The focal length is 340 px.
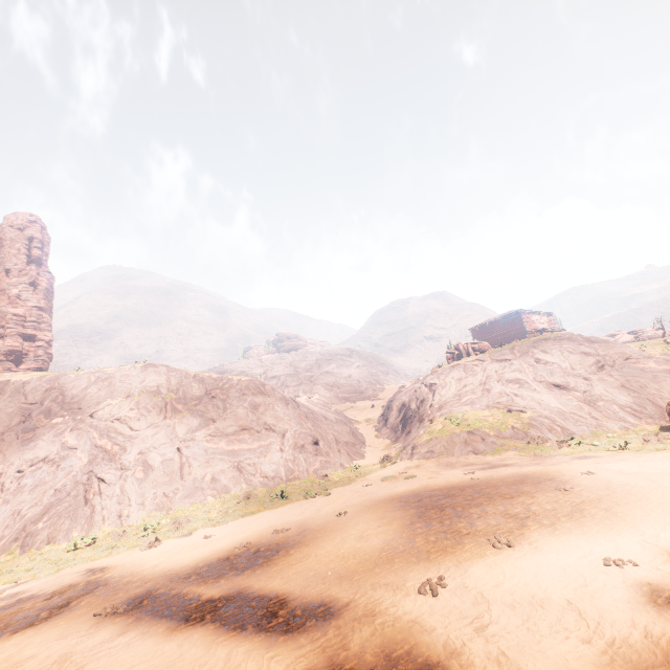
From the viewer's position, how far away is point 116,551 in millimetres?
14688

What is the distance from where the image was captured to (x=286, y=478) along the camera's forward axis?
23594mm

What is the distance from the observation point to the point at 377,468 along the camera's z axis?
25.0 m

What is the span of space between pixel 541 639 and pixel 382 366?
64.5m

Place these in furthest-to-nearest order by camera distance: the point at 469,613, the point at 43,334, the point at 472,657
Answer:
the point at 43,334, the point at 469,613, the point at 472,657

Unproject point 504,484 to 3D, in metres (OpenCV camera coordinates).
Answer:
(7.11, 6.27, 14.09)

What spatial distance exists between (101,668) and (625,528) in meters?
11.6

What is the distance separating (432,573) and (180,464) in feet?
65.6

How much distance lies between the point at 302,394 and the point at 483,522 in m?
49.9

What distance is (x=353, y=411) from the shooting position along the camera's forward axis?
48531 mm

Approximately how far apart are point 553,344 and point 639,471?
65.2 feet

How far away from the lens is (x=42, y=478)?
71.7 feet

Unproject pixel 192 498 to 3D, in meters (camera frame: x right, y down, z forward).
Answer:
(-8.84, 10.14, 20.73)

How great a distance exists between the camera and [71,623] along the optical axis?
8469 millimetres

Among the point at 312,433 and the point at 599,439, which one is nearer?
the point at 599,439

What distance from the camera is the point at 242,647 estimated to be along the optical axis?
611 centimetres

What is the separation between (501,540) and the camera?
27.7ft

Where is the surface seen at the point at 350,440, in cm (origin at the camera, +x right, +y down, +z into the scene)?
(142, 984, 3134)

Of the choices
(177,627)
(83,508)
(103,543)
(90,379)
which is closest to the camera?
(177,627)

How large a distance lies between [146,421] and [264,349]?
49.4m

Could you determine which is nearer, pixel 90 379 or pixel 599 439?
pixel 599 439

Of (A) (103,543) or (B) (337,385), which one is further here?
(B) (337,385)

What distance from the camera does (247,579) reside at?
919 centimetres
